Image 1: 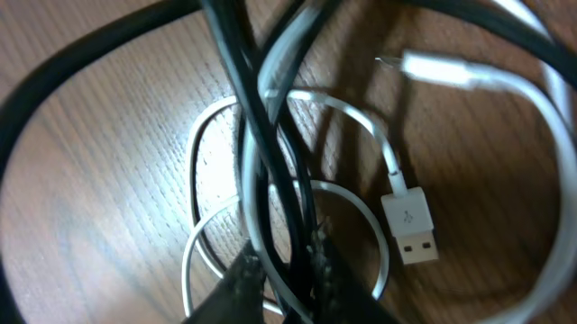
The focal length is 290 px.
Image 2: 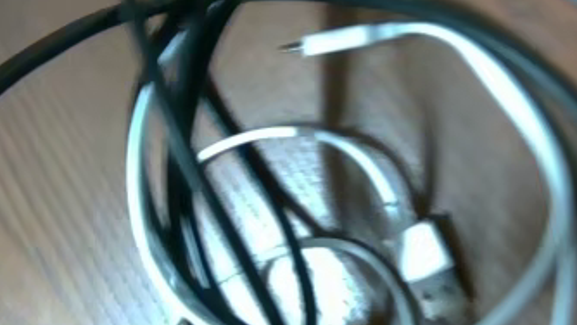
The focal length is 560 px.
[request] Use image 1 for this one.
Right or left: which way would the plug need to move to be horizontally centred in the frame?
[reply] left
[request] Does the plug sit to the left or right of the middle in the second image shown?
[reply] right
